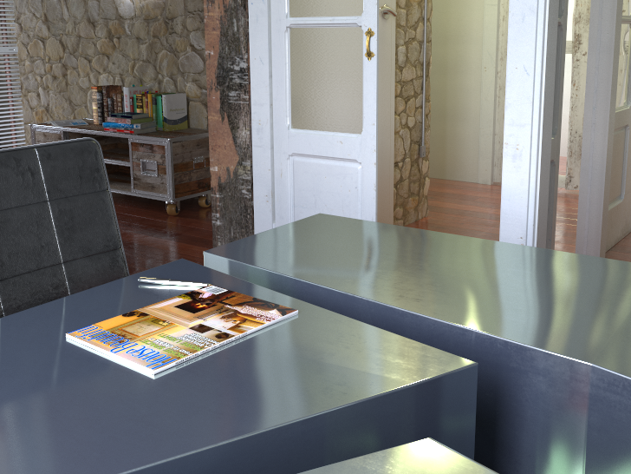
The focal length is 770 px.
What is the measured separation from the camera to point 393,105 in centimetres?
420

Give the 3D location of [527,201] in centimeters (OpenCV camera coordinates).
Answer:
(73, -12, 262)

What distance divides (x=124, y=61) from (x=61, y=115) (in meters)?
0.90

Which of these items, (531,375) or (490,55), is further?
(490,55)

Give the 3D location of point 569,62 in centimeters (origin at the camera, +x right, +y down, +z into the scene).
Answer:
(226, -156, 674)

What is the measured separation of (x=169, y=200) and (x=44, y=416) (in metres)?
3.81

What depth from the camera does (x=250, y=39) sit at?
10.4 feet

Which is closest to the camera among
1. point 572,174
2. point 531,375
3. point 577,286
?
point 531,375

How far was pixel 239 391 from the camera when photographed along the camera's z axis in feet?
3.40

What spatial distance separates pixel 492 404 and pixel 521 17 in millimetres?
1641

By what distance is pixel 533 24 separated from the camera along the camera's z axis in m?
2.47

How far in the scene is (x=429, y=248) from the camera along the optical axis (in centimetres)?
169

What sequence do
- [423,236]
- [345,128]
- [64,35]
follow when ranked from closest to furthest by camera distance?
1. [423,236]
2. [345,128]
3. [64,35]

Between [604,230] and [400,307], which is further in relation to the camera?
[604,230]

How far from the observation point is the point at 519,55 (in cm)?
252

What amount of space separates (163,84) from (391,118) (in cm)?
190

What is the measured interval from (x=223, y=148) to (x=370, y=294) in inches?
85.1

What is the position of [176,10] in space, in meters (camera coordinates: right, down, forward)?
(-0.93, -1.52, 5.10)

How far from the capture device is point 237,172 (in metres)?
3.42

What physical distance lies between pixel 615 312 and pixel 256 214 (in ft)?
7.27

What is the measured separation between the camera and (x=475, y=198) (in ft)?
17.3

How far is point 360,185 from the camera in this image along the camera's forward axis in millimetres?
3045

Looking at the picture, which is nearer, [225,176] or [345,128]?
[345,128]
